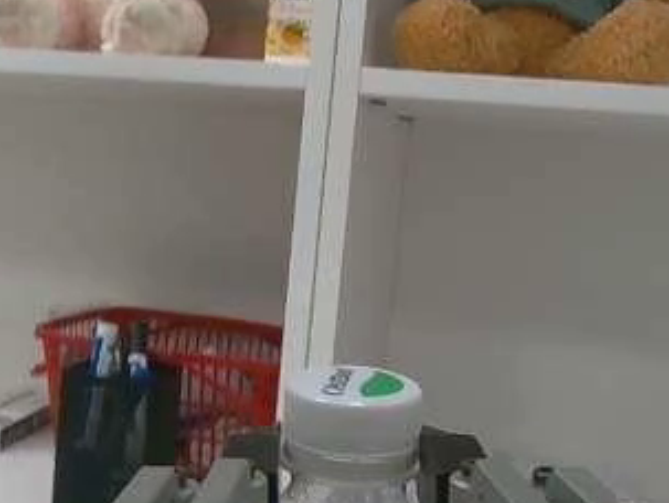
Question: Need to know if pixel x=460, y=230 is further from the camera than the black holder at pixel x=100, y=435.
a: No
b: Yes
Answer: b

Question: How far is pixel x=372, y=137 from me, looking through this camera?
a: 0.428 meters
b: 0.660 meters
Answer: b

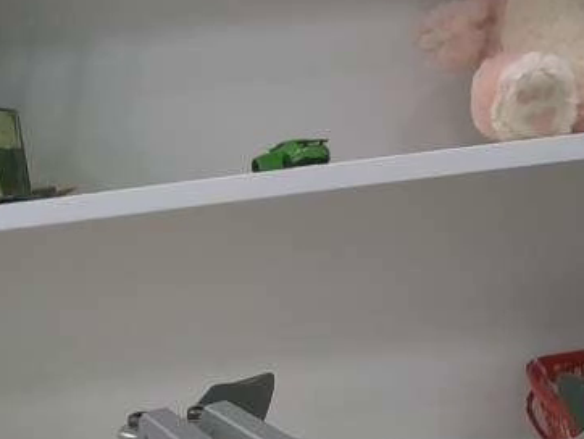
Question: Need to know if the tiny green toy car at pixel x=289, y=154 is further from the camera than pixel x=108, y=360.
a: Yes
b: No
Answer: b

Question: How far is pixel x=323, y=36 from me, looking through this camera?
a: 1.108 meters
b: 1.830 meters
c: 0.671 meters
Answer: c

